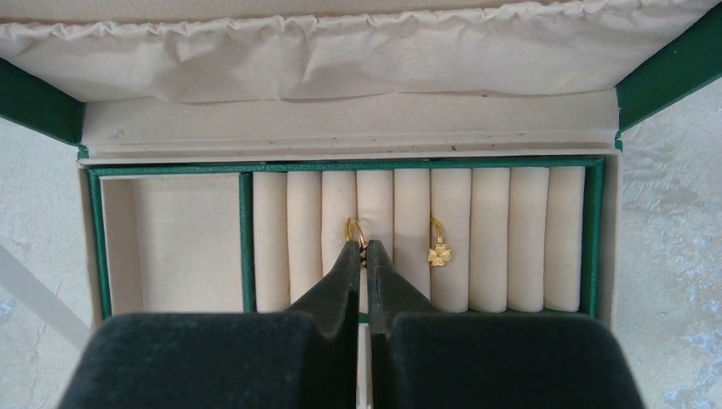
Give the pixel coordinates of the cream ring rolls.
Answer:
[489, 239]

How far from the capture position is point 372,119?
0.486 feet

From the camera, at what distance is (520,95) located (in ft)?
0.475

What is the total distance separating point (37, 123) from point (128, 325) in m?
0.149

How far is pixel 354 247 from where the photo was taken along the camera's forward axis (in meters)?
0.134

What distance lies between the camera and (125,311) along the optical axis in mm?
169

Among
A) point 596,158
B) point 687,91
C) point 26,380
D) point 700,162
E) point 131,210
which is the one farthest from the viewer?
point 26,380

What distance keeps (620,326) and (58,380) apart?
0.345 metres

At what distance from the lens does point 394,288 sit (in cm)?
9.4

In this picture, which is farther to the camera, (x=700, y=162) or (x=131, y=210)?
(x=700, y=162)

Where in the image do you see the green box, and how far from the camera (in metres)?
(647, 77), 0.128 metres

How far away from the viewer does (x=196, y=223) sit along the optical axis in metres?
0.174

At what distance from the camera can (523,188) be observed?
154mm

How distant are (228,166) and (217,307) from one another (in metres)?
0.071

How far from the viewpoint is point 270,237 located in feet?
0.522

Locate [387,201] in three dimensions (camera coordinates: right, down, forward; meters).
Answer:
(0.008, -0.004, 0.156)

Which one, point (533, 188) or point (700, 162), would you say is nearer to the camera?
point (533, 188)

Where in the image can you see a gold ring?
(354, 223)

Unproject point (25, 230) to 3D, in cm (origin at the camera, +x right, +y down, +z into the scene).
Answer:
(-20.7, 1.2, 22.1)

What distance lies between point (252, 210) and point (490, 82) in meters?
0.107
